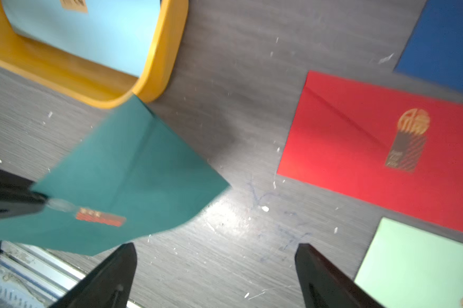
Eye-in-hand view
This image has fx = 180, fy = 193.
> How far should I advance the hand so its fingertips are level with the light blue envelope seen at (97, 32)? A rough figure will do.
about 16 cm
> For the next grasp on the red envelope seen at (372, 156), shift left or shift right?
right
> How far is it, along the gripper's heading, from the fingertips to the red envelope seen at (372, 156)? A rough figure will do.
about 10 cm
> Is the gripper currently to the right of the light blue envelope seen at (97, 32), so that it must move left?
yes
